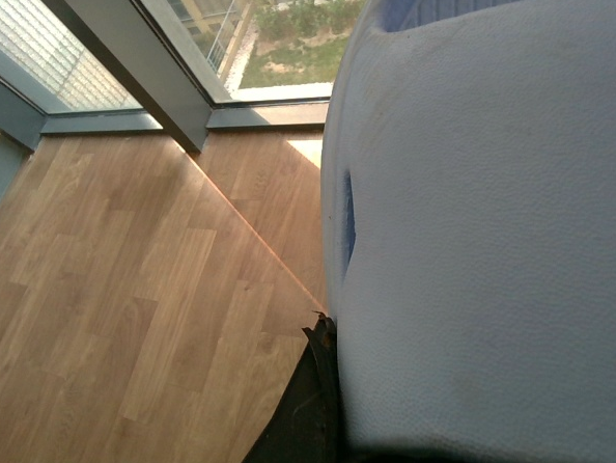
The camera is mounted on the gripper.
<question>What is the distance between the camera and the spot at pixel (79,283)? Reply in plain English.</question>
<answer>I'd estimate 111.5 centimeters.</answer>
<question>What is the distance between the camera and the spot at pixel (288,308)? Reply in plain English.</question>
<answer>I'd estimate 87.7 centimeters.</answer>
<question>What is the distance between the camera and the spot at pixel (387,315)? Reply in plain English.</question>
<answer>I'd estimate 7.1 centimeters.</answer>
